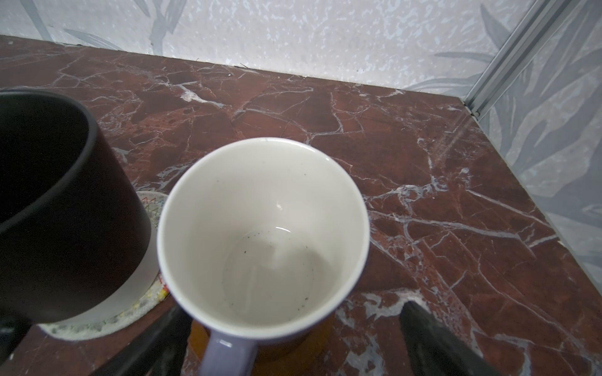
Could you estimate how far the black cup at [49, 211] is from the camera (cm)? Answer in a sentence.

The distance between the lens and the black cup at [49, 211] is 7.1 centimeters.

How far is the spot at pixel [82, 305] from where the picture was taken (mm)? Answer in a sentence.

Along the camera's viewing axis, the spot at pixel [82, 305] is 108 millimeters out.

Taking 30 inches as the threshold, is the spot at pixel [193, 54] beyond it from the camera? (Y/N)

N

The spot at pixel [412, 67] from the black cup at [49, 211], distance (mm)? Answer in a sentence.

Going straight from the spot at pixel [412, 67] to the black cup at [49, 211] covers 488 millimeters.

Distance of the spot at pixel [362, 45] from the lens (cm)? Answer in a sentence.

Looking through the camera, the spot at pixel [362, 45] is about 37.0 centimeters away.

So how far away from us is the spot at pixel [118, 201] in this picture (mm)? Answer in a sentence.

The distance between the lens and the spot at pixel [118, 201] is 103 millimeters.

